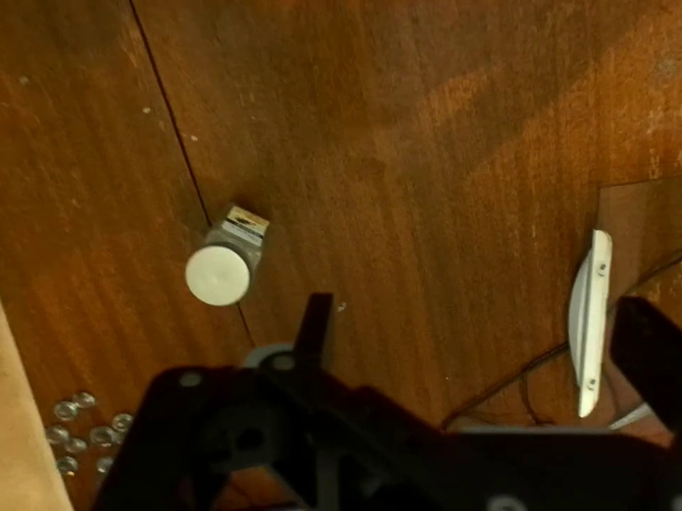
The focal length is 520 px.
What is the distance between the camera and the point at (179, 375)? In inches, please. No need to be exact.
4
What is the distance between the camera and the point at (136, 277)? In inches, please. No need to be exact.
18
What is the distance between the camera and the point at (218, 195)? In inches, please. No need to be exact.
17
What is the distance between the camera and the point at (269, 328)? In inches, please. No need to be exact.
19
